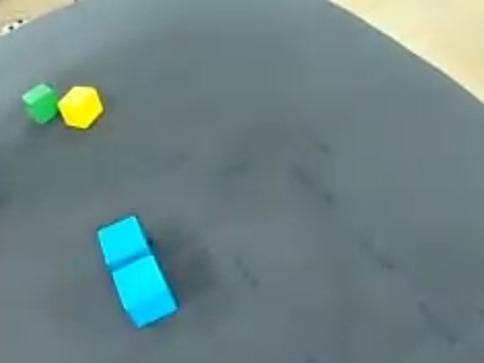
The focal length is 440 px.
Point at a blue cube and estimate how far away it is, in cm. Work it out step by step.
Location: (143, 287)
Opposite edges: (130, 263), (157, 320)
Span in the image = √((157 - 130)² + (320 - 263)²) = 63 px
Real span ≈ 4.1 cm
Distance = focal length × real span / span in the image = 440 × 4.1 / 63 = 28.6 cm
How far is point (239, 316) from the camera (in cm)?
28.2
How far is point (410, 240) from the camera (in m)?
0.304
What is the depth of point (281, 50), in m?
0.458
